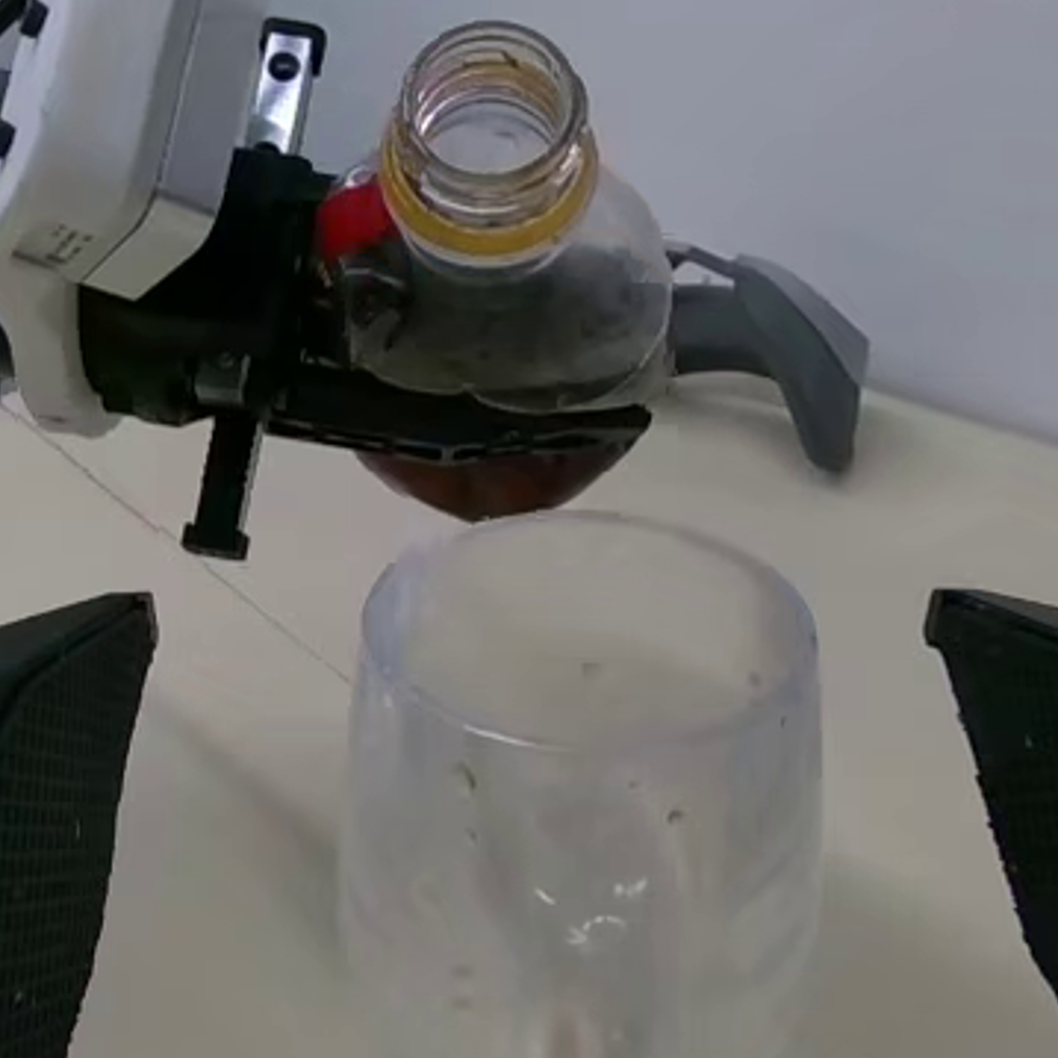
Question: what is distance of the bottle to the camera
(A) 31.8 cm
(B) 58.8 cm
(C) 17.2 cm
Answer: C

Question: Find the true width of the bottle.
(A) 3.2 cm
(B) 1.9 cm
(C) 1.2 cm
(D) 5.2 cm
Answer: D

Question: how far is the bottle from the drink in real life
(A) 10.6 cm
(B) 5.7 cm
Answer: B

Question: What is the depth value of the drink?
(A) 32.9 cm
(B) 48.5 cm
(C) 22.3 cm
Answer: C

